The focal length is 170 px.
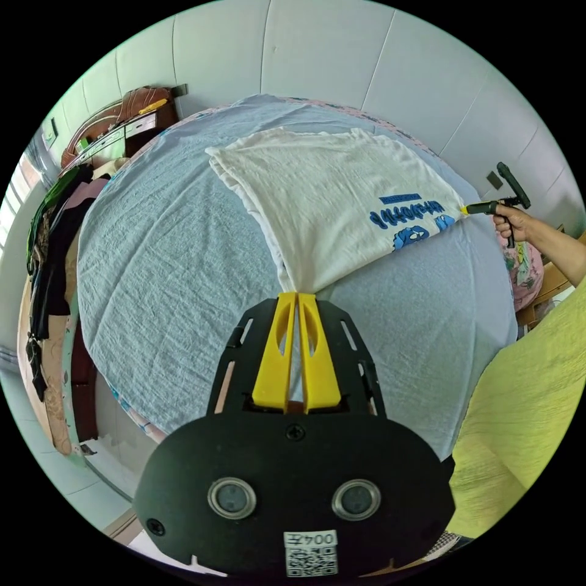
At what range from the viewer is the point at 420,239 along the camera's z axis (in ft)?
0.77

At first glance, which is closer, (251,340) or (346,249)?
(251,340)

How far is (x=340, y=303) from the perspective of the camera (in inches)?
7.62

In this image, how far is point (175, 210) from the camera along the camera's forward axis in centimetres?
21.1

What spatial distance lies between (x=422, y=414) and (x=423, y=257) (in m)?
0.24

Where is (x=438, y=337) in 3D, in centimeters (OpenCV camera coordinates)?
(21.0, 5.6, 19.5)

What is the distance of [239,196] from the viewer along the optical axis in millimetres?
217

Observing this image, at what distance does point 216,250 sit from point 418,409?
332 mm

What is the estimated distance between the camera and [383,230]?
0.23 metres

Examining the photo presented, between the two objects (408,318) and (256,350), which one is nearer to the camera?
(256,350)

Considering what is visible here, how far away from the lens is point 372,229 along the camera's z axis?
8.76 inches

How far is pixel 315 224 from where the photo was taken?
0.21m

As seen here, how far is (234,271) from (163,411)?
0.600ft

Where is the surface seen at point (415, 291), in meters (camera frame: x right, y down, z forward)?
(0.174, -0.011, 0.212)

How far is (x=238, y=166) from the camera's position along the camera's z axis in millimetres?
237

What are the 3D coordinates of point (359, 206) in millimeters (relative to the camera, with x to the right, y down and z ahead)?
(103, -145, 237)

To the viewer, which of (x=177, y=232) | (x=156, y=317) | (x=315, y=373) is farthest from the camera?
(x=177, y=232)

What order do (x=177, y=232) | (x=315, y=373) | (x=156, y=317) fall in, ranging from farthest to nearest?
1. (x=177, y=232)
2. (x=156, y=317)
3. (x=315, y=373)

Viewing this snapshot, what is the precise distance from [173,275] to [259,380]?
0.19 metres

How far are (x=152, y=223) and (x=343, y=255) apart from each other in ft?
0.95

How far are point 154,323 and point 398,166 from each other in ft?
1.94

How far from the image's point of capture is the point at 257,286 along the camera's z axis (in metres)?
0.19
